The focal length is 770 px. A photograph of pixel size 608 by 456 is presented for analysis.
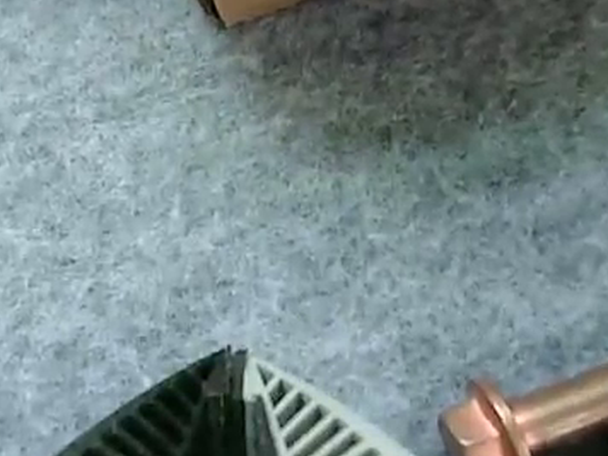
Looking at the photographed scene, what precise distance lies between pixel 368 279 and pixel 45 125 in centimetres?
7.2

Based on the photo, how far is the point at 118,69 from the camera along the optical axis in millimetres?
159

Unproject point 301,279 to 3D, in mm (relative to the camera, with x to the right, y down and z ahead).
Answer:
(0, 10, 145)

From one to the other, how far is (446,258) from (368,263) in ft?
0.047

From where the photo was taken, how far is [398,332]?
0.141 m

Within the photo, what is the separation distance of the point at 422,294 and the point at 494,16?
5.8cm

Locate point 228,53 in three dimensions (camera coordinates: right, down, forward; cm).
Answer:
(-1.6, -3.5, 15.8)

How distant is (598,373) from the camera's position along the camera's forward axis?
129 mm

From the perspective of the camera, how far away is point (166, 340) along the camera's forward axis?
143 millimetres

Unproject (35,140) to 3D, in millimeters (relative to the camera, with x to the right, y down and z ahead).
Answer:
(-55, -18, 155)

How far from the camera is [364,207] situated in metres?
0.148

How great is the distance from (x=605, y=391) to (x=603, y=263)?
1.01 inches

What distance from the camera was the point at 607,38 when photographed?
0.154 m

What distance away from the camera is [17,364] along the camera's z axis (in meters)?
0.143

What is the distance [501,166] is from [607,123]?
2.1cm

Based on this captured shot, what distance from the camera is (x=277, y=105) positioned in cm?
15.5

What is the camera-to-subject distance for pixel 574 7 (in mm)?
156

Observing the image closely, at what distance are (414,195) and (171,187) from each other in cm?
4.7
